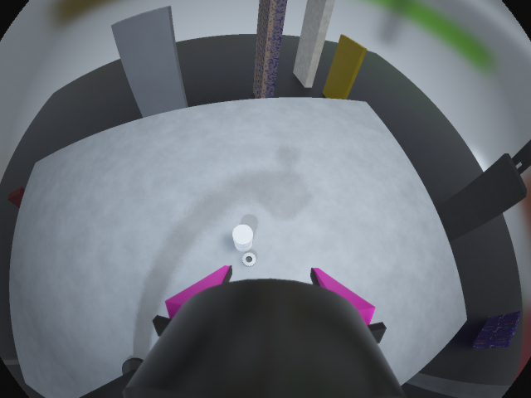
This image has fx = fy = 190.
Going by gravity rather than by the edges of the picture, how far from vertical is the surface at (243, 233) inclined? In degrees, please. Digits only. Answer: 90
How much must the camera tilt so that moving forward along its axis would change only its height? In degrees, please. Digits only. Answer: 28
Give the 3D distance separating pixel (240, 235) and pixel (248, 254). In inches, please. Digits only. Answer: 2.4
